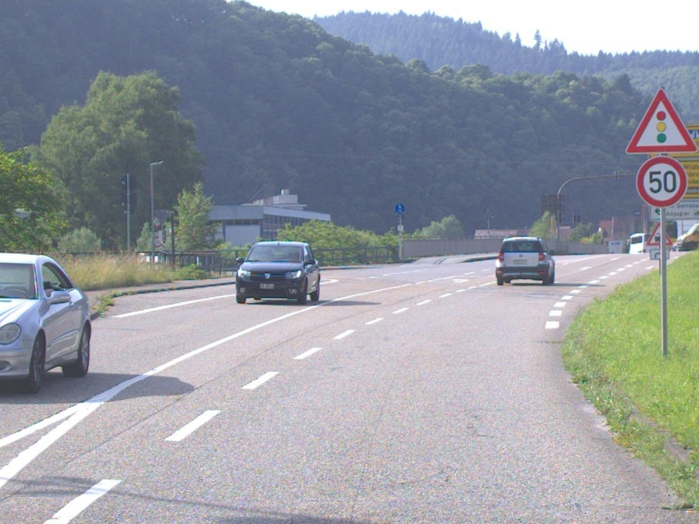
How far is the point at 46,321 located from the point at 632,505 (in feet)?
35.3

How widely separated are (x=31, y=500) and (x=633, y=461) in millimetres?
4533

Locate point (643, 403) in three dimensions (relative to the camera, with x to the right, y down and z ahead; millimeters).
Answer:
(2566, 1229, 18126)

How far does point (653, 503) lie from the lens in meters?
11.7

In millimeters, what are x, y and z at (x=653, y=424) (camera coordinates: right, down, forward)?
(2398, 1279, 16396)

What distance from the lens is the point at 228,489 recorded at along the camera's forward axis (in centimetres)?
1208

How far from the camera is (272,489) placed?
39.7 ft

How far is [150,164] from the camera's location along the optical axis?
6754 cm

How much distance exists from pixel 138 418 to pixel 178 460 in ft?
10.6

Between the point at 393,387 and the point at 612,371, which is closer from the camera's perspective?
the point at 393,387

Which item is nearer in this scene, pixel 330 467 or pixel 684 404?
pixel 330 467

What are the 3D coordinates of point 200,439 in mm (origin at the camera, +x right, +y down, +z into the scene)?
(-1078, 1276, 15067)

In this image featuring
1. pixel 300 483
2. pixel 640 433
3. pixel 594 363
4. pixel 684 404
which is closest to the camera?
pixel 300 483

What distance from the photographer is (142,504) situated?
37.5 feet

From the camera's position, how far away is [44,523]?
10.5 m

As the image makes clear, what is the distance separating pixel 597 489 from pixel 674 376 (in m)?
7.29

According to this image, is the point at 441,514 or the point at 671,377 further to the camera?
the point at 671,377

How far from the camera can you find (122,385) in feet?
66.8

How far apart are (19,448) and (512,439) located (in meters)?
3.74

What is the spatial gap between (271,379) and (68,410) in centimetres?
431

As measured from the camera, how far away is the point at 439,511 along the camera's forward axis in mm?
11359

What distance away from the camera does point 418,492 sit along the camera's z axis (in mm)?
12024

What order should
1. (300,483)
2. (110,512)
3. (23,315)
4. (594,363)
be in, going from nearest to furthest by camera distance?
(110,512)
(300,483)
(23,315)
(594,363)
